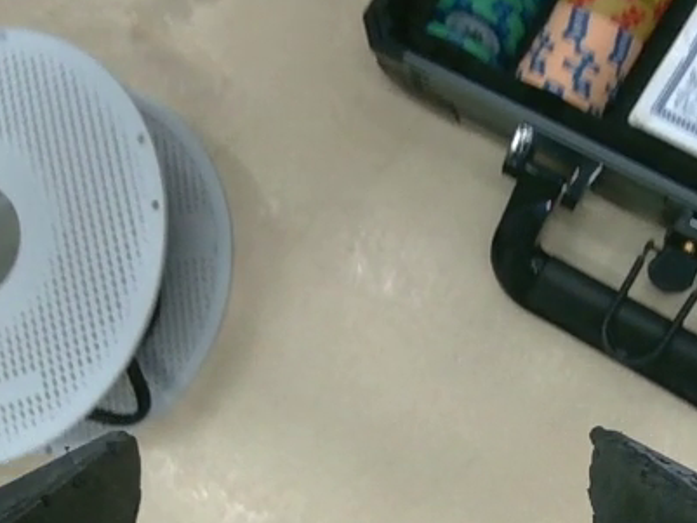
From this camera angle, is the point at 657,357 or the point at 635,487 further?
the point at 657,357

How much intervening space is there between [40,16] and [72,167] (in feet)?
0.499

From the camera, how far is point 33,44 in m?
0.349

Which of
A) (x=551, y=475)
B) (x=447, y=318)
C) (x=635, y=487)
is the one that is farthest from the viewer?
(x=447, y=318)

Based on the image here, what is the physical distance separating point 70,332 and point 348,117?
0.532 ft

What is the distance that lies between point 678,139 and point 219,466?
0.817 ft

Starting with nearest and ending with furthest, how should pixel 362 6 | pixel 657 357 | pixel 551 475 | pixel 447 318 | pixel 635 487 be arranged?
pixel 635 487 < pixel 657 357 < pixel 551 475 < pixel 447 318 < pixel 362 6

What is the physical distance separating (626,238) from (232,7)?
230 millimetres

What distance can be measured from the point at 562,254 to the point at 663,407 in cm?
7.7

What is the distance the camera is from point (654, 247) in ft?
0.974

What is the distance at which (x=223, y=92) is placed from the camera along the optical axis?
394 millimetres

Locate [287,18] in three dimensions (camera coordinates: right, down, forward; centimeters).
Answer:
(-3.0, -12.1, 39.0)

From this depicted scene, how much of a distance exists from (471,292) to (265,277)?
101mm

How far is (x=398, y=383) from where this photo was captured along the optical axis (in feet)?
1.117

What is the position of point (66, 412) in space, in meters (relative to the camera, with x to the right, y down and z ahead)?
(-0.117, 0.063, 0.311)

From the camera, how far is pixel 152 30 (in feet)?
1.354

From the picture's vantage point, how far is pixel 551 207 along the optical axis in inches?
11.80

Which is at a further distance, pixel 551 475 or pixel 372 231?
pixel 372 231

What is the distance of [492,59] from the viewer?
1.038 feet

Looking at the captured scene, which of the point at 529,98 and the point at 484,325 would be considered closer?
the point at 529,98

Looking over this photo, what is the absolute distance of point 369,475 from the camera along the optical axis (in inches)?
13.26

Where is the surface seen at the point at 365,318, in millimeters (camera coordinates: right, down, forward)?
(8, 27, 350)

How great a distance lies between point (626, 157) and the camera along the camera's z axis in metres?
0.280
